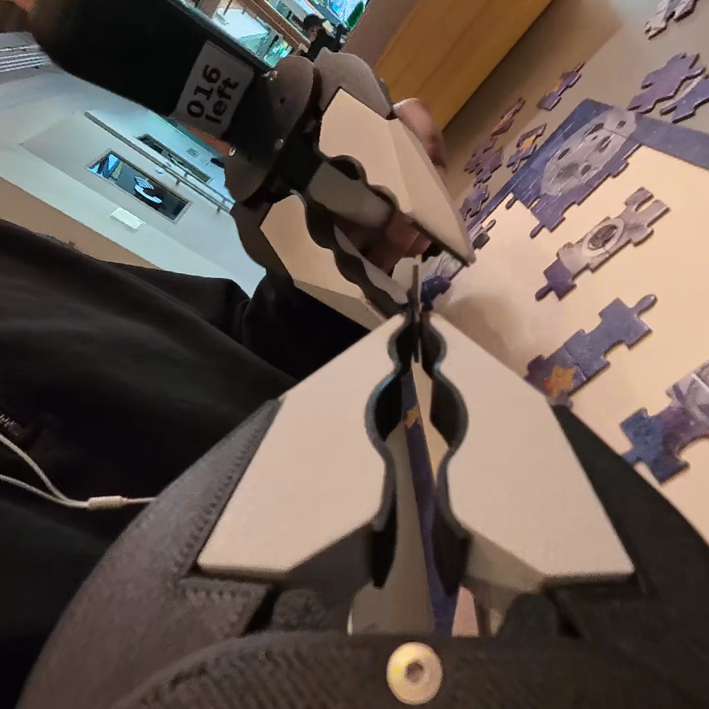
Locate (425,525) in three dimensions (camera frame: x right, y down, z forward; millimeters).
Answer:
(38, 87, 229)

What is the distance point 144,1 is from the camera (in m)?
0.184

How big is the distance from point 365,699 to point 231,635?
20 mm

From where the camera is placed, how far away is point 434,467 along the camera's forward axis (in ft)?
0.806

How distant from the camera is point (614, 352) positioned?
0.184m

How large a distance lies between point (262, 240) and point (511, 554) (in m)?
0.194

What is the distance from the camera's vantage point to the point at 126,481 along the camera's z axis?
0.859 feet

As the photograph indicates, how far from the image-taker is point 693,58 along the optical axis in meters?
0.229

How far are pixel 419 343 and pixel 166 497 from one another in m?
0.081

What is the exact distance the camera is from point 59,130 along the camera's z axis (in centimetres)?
443.7

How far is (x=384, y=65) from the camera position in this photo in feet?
1.595

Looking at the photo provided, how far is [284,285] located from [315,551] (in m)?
0.323

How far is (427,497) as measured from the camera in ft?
0.783

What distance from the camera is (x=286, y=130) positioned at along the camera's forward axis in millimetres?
217

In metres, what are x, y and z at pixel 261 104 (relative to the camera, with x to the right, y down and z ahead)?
(-0.043, -0.123, 0.235)

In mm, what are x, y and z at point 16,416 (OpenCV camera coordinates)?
(-165, 31, 257)
